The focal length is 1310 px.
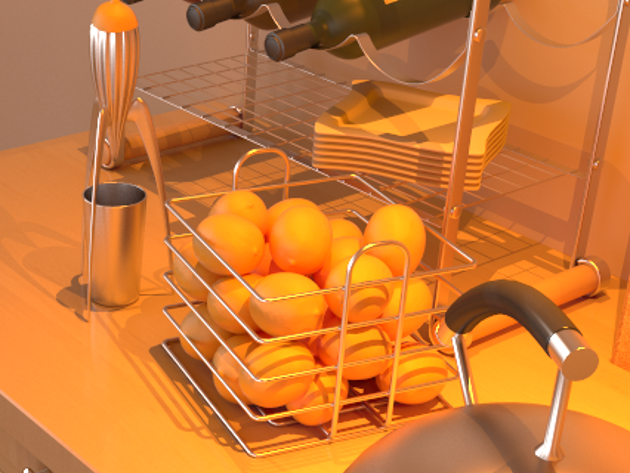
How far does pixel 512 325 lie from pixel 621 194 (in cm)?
19

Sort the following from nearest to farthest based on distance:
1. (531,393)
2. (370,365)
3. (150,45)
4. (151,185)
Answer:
(370,365)
(531,393)
(151,185)
(150,45)

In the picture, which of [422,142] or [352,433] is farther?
[422,142]

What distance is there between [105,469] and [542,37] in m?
0.61

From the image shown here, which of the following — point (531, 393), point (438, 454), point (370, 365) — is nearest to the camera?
point (438, 454)

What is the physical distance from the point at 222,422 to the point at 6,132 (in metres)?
1.31

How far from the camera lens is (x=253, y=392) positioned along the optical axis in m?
1.00

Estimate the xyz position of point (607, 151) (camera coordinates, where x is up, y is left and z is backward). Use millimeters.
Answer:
(81, -284, -1339)

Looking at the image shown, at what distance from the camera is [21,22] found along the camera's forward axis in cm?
212

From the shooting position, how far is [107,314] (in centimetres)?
121

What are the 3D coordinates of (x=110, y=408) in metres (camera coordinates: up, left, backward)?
(-0.14, 0.17, -1.06)

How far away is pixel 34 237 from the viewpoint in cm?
135

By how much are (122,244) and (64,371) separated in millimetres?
142

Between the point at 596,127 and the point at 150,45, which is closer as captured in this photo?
the point at 596,127

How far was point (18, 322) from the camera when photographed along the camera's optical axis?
118 centimetres

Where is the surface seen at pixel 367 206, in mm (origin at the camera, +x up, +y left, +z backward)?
(33, -57, -1486)

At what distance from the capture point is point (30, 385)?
1088 mm

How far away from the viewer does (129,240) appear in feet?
3.93

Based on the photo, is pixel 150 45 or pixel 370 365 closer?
pixel 370 365

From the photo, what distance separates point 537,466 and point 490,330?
1.68ft

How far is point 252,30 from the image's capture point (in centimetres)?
160

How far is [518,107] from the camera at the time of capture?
1409mm

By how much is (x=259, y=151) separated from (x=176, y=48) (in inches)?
28.4
